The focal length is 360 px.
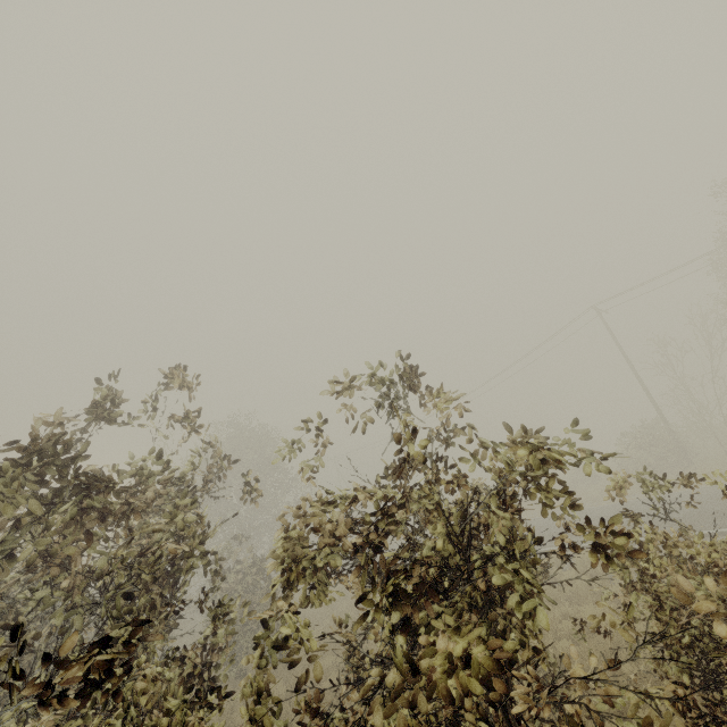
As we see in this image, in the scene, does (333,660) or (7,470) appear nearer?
(7,470)

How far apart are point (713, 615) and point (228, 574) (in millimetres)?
15908

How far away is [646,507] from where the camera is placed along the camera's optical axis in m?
17.2

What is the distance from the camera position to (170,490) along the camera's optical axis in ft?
18.6

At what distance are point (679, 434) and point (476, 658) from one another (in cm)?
2770

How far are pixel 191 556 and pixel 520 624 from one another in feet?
11.1

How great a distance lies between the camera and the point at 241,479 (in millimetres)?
28703

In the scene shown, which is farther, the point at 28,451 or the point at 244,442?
the point at 244,442

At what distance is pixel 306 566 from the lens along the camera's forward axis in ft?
10.8

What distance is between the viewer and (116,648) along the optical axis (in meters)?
3.64

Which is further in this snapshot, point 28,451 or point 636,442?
point 636,442

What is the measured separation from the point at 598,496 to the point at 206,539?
26.3 metres

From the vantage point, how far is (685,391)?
76.4 feet

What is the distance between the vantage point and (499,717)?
2818 millimetres

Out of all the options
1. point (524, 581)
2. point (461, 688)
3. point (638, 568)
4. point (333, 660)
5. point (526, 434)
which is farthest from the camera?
point (333, 660)

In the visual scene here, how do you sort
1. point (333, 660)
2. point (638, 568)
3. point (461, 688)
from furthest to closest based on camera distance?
point (333, 660), point (638, 568), point (461, 688)

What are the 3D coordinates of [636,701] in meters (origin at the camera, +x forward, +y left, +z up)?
(2.22, -1.67, -2.06)

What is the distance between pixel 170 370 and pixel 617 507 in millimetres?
22572

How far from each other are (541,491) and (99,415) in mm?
5487

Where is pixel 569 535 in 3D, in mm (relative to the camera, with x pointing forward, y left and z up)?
(17172, -9740, -8130)

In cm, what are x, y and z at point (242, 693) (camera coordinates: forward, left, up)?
(285, 95, -259)

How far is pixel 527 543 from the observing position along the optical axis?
253 centimetres

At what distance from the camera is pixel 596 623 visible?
219 centimetres
